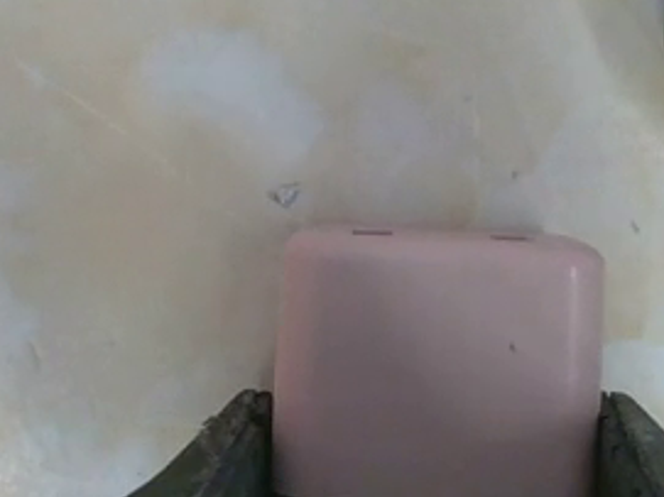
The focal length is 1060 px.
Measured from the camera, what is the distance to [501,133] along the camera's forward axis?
149 millimetres

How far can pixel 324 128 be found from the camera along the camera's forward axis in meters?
0.15

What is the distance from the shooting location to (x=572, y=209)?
0.15 metres

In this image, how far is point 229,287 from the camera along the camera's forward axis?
5.96 inches

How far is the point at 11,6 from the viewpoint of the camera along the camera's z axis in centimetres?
14.8

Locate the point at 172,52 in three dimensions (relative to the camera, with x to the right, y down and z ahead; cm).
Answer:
(-2.1, -2.7, 14.8)

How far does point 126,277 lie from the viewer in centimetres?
15.1

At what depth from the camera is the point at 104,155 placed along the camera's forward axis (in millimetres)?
150

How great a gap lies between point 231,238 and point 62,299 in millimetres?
25

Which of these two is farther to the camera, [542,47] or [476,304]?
[542,47]

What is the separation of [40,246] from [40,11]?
1.25 inches

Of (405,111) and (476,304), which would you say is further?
(405,111)

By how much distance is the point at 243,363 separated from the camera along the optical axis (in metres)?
0.15

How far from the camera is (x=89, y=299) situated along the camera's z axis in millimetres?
152

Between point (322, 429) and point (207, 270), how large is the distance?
34 millimetres

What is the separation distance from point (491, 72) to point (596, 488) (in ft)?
0.19

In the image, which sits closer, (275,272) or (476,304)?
(476,304)

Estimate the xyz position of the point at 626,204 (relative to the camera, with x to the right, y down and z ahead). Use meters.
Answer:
(0.043, -0.006, 0.150)

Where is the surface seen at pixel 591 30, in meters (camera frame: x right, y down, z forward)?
(0.037, -0.031, 0.147)

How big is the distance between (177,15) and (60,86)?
0.061ft
